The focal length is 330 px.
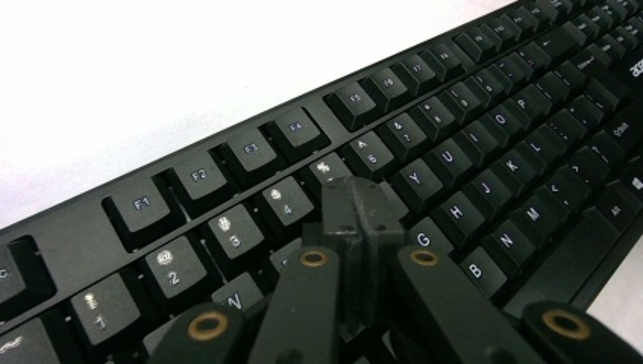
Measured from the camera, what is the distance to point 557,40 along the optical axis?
0.183 metres

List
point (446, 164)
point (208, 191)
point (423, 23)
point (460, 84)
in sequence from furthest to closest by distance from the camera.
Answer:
point (423, 23) > point (460, 84) > point (446, 164) > point (208, 191)

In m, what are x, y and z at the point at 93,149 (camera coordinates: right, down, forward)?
(-0.088, -0.013, 0.125)

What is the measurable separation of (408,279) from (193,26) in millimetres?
161

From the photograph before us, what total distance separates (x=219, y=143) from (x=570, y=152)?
0.516 ft

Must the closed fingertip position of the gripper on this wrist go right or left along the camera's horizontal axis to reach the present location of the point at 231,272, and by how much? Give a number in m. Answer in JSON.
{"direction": "left", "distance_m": 0.036}

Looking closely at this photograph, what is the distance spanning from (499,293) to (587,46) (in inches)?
6.87

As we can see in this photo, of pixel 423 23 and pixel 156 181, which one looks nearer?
pixel 156 181

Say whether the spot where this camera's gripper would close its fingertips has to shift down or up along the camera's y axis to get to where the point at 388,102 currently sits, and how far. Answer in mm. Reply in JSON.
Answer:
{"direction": "up", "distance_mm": 40}

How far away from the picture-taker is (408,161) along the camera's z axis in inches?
5.09

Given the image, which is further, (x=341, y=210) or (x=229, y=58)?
(x=229, y=58)

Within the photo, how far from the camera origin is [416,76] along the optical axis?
144 mm

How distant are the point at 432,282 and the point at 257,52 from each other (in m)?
0.143

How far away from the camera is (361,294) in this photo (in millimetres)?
79

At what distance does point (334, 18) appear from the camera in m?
0.188

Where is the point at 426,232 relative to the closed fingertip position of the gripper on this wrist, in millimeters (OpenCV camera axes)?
(27, 10, 0)

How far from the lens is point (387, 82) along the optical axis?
0.139m

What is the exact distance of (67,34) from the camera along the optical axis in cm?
14.7

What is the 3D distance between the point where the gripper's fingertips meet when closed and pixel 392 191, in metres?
0.017

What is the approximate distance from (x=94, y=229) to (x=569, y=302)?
0.160m

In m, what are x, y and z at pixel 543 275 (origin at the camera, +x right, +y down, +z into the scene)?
(0.080, 0.034, 0.118)

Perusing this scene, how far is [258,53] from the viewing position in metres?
0.164

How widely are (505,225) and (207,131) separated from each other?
0.407 ft

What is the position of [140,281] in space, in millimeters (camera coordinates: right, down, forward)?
(-51, 28, 92)

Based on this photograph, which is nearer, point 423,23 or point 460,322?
point 460,322

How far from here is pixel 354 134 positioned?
12.8 cm

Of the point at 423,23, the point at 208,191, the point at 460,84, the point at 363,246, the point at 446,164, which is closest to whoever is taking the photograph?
the point at 363,246
